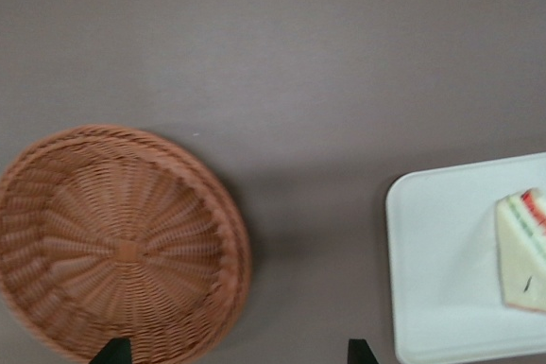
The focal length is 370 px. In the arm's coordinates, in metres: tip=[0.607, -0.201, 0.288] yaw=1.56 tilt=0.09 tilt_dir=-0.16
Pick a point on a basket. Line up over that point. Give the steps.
Basket: pixel (116, 245)
Where the gripper would land: (261, 210)
Error right in the image ~ -0.175 m
Error up in the image ~ -0.039 m
Image right, in the arm's axes = (cos(yaw), sin(yaw)) = (cos(1.56), sin(1.56)) = (0.011, 1.000)
Image up, in the arm's axes = (-sin(yaw), cos(yaw)) = (-1.000, 0.011)
Move = error right * image right + error up * image up = -0.175 * (0.011, 1.000) + (-0.039) * (-1.000, 0.011) = (0.037, -0.175) m
Target = tip + move = (0.607, -0.201) + (0.037, -0.175) = (0.644, -0.376) m
Length of the move = sqrt(0.037**2 + (-0.175)**2) = 0.179 m
Lined up before the move (within 0.02 m)? 0.179 >= 0.02, so no
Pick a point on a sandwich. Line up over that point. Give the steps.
Sandwich: pixel (533, 254)
Where the gripper would land: (261, 210)
Error right in the image ~ 0.337 m
Error up in the image ~ -0.057 m
Image right, in the arm's axes = (cos(yaw), sin(yaw)) = (cos(1.56), sin(1.56)) = (0.011, 1.000)
Image up, in the arm's axes = (-sin(yaw), cos(yaw)) = (-1.000, 0.011)
Move = error right * image right + error up * image up = 0.337 * (0.011, 1.000) + (-0.057) * (-1.000, 0.011) = (0.061, 0.336) m
Target = tip + move = (0.607, -0.201) + (0.061, 0.336) = (0.668, 0.135) m
Length of the move = sqrt(0.061**2 + 0.336**2) = 0.341 m
Lined up before the move (within 0.02 m)? 0.341 >= 0.02, so no
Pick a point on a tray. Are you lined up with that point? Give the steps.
Tray: pixel (437, 268)
Where the gripper would land: (261, 210)
Error right in the image ~ 0.221 m
Error up in the image ~ -0.076 m
Image right, in the arm's axes = (cos(yaw), sin(yaw)) = (cos(1.56), sin(1.56)) = (0.011, 1.000)
Image up, in the arm's axes = (-sin(yaw), cos(yaw)) = (-1.000, 0.011)
Move = error right * image right + error up * image up = 0.221 * (0.011, 1.000) + (-0.076) * (-1.000, 0.011) = (0.078, 0.220) m
Target = tip + move = (0.607, -0.201) + (0.078, 0.220) = (0.685, 0.019) m
Length of the move = sqrt(0.078**2 + 0.220**2) = 0.233 m
Lined up (within 0.02 m)? 0.233 >= 0.02, so no
